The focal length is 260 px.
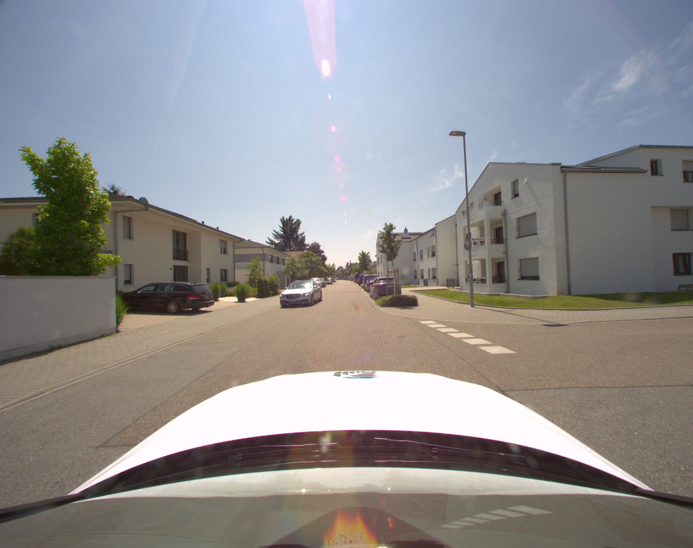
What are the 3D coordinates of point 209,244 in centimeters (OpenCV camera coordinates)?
(-1257, -245, 2302)

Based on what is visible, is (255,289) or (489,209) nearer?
(489,209)

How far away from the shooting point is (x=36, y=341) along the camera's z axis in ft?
19.7

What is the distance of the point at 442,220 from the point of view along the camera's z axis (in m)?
31.7

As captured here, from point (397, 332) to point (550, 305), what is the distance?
30.5 feet

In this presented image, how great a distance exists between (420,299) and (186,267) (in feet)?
61.5

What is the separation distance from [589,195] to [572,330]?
1355 centimetres

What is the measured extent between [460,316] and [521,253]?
1157cm

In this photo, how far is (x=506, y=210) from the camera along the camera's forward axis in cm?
1904

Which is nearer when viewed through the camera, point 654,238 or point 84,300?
point 84,300

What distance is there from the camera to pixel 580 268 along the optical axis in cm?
1524

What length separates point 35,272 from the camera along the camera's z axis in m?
6.91

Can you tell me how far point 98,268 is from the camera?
25.5 ft

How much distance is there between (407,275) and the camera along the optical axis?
44.3 metres

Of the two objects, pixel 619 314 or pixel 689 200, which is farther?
pixel 689 200

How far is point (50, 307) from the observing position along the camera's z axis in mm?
6295

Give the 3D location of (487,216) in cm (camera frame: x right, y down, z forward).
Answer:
(1000, -409, 1906)

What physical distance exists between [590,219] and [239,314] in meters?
20.4

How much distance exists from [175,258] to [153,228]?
413cm

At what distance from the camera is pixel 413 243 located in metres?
43.4

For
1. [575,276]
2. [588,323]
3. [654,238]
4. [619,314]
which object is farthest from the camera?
[654,238]

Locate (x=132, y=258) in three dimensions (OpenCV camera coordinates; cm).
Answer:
(-1344, -82, 1594)

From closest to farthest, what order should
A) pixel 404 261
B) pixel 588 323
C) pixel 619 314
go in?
1. pixel 588 323
2. pixel 619 314
3. pixel 404 261
